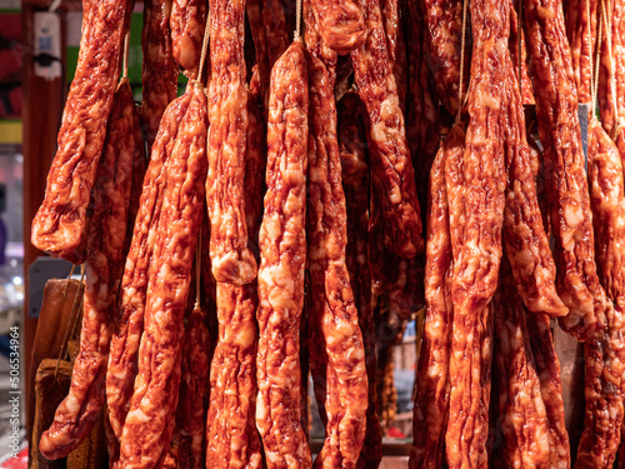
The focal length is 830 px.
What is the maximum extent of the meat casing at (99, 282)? 270 mm.
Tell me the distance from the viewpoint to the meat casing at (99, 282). 595 mm.
